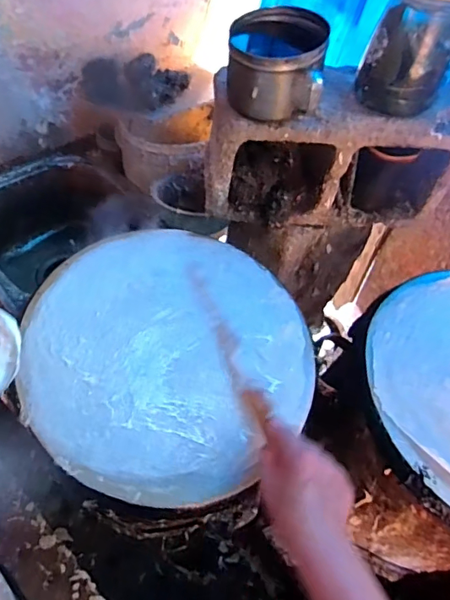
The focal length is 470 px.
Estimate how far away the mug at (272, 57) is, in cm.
64.7
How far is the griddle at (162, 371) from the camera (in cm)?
60.2
